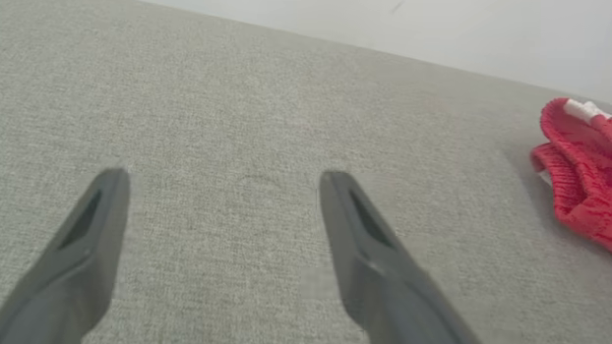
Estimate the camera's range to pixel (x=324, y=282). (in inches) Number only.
8.3
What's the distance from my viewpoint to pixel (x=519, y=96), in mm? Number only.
455
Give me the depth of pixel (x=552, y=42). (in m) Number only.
0.720
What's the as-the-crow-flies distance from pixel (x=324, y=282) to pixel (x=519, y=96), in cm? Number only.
32.1
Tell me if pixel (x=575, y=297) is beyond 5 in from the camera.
Yes
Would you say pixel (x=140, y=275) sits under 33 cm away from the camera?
Yes
